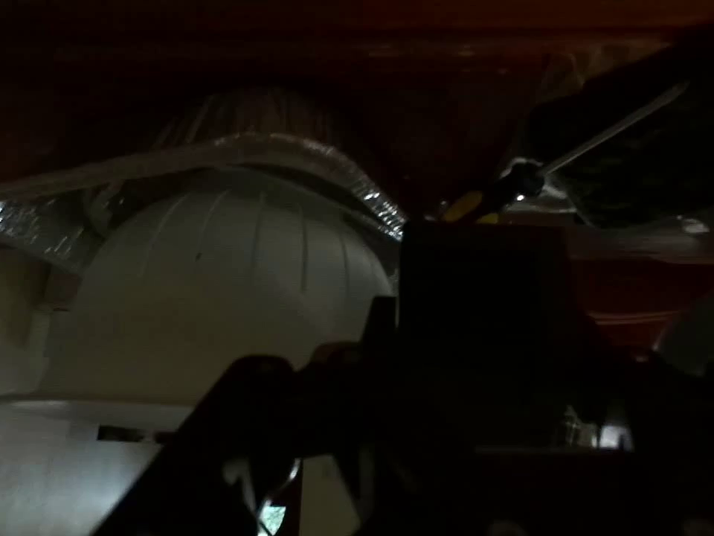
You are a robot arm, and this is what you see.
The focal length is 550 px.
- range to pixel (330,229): 32.4 cm.
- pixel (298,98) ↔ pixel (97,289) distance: 15.4 cm.
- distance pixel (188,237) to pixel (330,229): 8.0 cm.
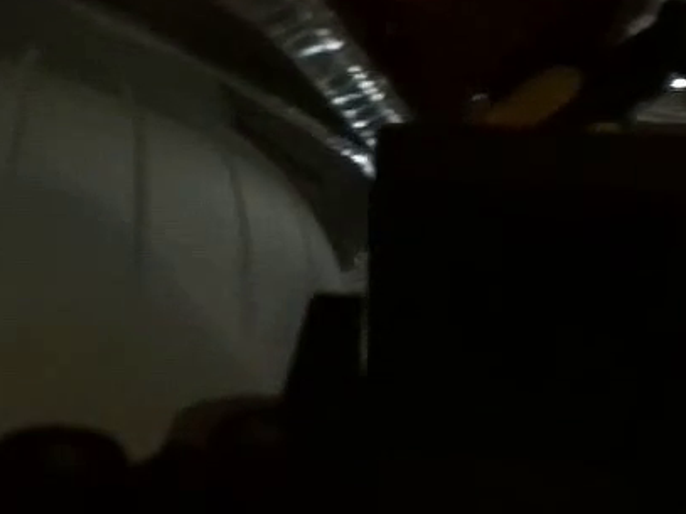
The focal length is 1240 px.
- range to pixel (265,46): 26.1 cm.
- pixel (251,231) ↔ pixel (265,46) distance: 4.3 cm.
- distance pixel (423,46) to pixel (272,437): 23.3 cm.
